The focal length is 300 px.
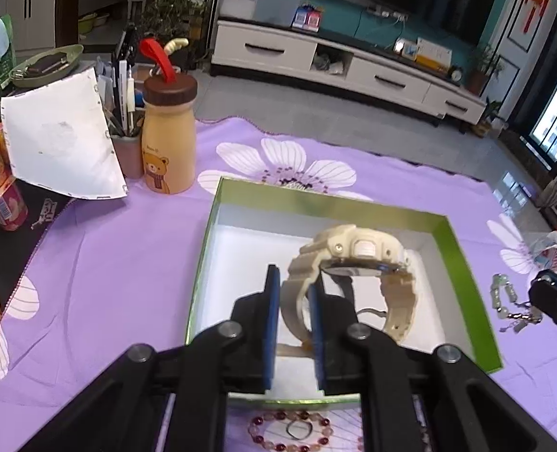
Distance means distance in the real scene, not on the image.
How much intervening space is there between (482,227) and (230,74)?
1.69 metres

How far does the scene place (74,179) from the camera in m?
0.26

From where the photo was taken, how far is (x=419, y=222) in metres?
0.33

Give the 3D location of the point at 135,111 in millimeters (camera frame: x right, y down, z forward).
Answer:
(-193, -148, 339)

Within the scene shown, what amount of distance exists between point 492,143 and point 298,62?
6.493ft

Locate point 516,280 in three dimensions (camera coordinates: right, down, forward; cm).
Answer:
(40.7, 10.6, 37.9)

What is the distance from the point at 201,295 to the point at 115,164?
193mm

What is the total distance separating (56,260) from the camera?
0.828 feet

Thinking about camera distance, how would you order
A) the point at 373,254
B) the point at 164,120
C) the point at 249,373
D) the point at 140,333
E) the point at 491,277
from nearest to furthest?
the point at 249,373 → the point at 373,254 → the point at 140,333 → the point at 164,120 → the point at 491,277

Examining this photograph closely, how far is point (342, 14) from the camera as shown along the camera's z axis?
158.3 cm

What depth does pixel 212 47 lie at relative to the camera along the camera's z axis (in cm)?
152.2

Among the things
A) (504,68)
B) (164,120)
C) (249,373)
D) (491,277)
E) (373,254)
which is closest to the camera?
(249,373)

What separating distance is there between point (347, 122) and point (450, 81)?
94.2 cm

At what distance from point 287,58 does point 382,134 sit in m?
0.73

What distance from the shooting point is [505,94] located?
1.89 metres

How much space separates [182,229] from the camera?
32.5 cm

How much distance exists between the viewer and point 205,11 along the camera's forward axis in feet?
4.66

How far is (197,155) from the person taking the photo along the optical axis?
418mm

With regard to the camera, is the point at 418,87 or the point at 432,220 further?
the point at 418,87

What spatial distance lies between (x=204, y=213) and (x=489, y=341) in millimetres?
348

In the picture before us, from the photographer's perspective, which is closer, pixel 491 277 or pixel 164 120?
pixel 164 120

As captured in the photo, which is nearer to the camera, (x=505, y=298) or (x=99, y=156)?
(x=99, y=156)

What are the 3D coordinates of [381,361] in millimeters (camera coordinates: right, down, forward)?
(26, 36, 67)
